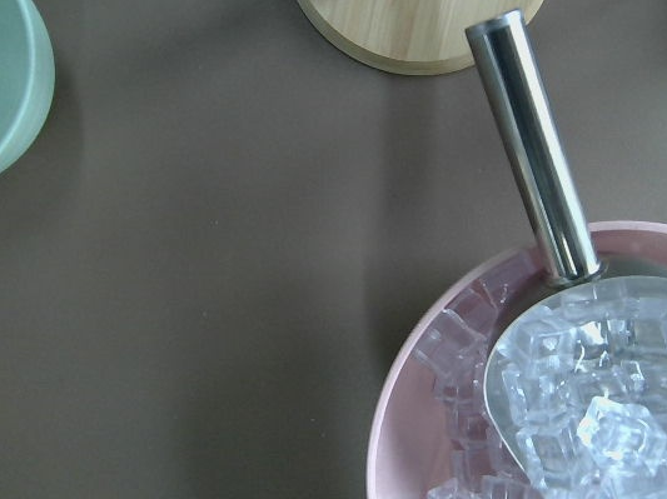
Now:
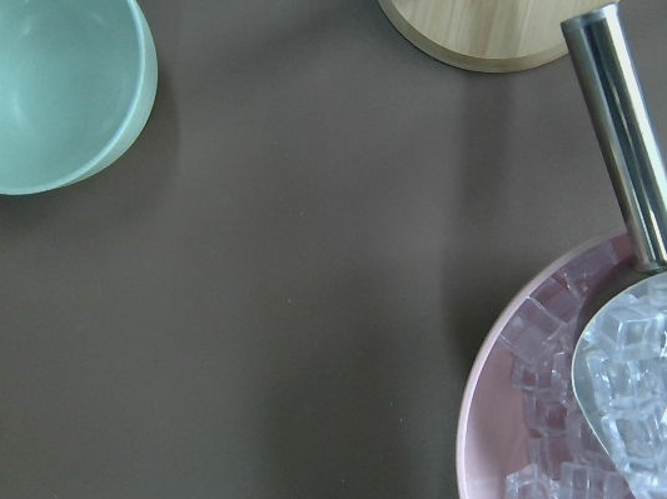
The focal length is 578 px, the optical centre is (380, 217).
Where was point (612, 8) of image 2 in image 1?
[516, 14]
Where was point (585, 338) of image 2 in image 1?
[499, 351]
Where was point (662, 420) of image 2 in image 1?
[577, 433]
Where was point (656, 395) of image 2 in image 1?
[571, 408]
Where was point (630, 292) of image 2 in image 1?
[544, 304]
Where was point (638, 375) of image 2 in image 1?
[552, 389]
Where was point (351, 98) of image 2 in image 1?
[268, 99]
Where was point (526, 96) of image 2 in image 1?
[449, 100]
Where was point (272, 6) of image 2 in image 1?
[183, 2]
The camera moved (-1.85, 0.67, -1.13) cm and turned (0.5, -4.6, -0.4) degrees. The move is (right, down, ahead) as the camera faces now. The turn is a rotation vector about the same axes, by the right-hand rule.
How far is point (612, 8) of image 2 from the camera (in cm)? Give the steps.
Match in image 1: (516, 14)
Lens distortion: small
With the camera's turn undone = (516, 14) rotated by (-0.5, 4.6, 0.4) degrees = (567, 16)
Disparity in x = 567 - 612 = -45 px
Pixels from centre = 567 - 380 = 187 px
Depth = (focal length * move right - pixels from centre * move ahead) / disparity = (578 * (-1.85) - 187 * (-1.13)) / (-45) = (-1069.3 - (-211.31)) / (-45) = -857.99 / (-45) = 19.1 cm
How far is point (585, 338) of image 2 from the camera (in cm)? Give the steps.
Match in image 1: (499, 351)
Lens distortion: small
With the camera's turn undone = (499, 351) rotated by (-0.5, 4.6, 0.4) degrees = (548, 360)
Disparity in x = 548 - 585 = -37 px
Pixels from centre = 548 - 380 = 168 px
Depth = (focal length * move right - pixels from centre * move ahead) / disparity = (578 * (-1.85) - 168 * (-1.13)) / (-37) = (-1069.3 - (-189.84)) / (-37) = -879.46 / (-37) = 23.8 cm
